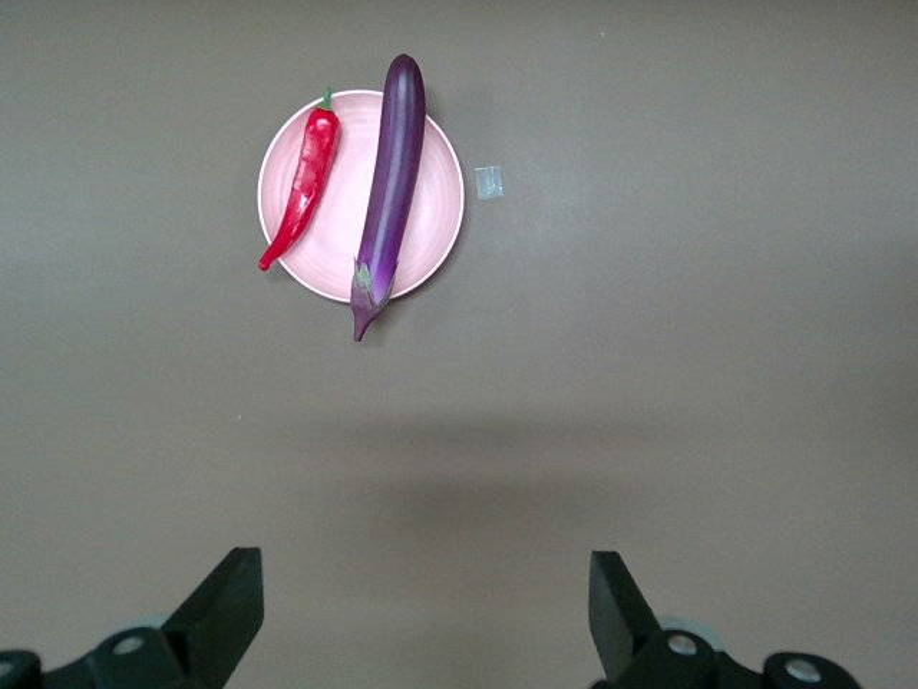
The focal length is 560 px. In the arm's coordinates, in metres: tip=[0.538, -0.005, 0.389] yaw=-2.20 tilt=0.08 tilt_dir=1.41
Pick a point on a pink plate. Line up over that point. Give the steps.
Pink plate: at (320, 259)
Spot straight below the gripper: (482, 363)
Error right in the picture ≈ -0.158 m
Error up in the picture ≈ 0.106 m
Picture right, in the arm's axes = (cos(yaw), sin(yaw)) = (cos(-2.20), sin(-2.20)) = (-0.589, -0.808)
Picture up, in the arm's axes = (-sin(yaw), cos(yaw)) = (0.808, -0.589)
Move = error right · picture right + error up · picture up = -0.158 · (-0.589, -0.808) + 0.106 · (0.808, -0.589) = (0.179, 0.065) m
Goal = tip + move = (0.538, -0.005) + (0.179, 0.065) = (0.717, 0.060) m
Distance to move = √(0.179² + 0.065²) = 0.190 m
Already lined up (within 0.02 m)? 0.190 ≥ 0.02, so no
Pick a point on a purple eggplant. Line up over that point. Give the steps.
Purple eggplant: at (403, 94)
Spot straight below the gripper: (482, 363)
Error right in the picture ≈ -0.061 m
Error up in the picture ≈ 0.242 m
Picture right, in the arm's axes = (cos(yaw), sin(yaw)) = (cos(-2.20), sin(-2.20)) = (-0.589, -0.808)
Picture up, in the arm's axes = (-sin(yaw), cos(yaw)) = (0.808, -0.589)
Move = error right · picture right + error up · picture up = -0.061 · (-0.589, -0.808) + 0.242 · (0.808, -0.589) = (0.231, -0.093) m
Goal = tip + move = (0.538, -0.005) + (0.231, -0.093) = (0.769, -0.098) m
Distance to move = √(0.231² + (-0.093)²) = 0.249 m
Already lined up (within 0.02 m)? 0.249 ≥ 0.02, so no
